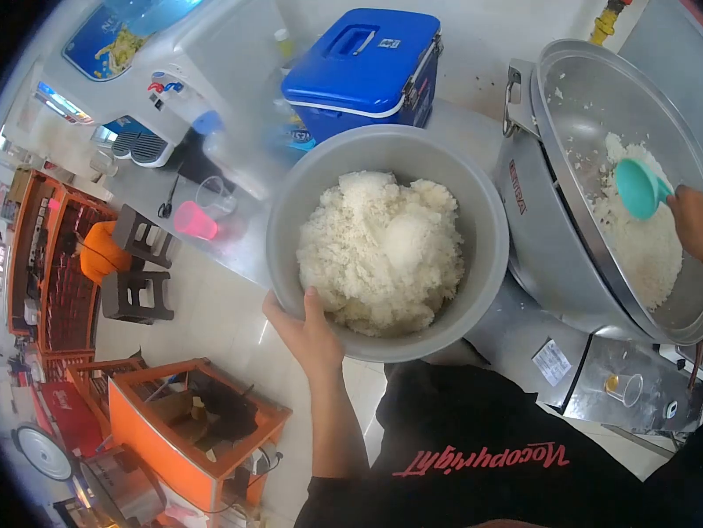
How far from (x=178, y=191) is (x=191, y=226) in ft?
0.98

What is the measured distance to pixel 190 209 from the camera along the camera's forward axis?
57.9 centimetres

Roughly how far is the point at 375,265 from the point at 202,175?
0.75 m

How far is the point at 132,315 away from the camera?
5.409 ft

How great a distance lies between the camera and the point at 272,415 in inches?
50.15

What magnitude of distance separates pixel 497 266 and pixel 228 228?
66.1 cm

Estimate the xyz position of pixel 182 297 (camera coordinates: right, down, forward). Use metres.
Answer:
(-1.157, 0.217, 1.568)

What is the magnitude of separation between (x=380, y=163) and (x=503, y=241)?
0.27 metres

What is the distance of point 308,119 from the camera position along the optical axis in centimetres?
45.0

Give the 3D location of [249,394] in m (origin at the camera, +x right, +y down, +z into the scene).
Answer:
(-0.598, 0.734, 1.335)

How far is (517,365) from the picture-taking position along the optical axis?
50.0 cm

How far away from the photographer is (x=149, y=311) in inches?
63.29

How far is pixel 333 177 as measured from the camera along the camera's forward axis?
1.598ft

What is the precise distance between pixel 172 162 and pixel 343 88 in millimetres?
762

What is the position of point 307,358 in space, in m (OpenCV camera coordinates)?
(-0.057, 0.118, 0.323)

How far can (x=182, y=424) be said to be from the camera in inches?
45.53

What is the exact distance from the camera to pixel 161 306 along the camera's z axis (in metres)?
1.59
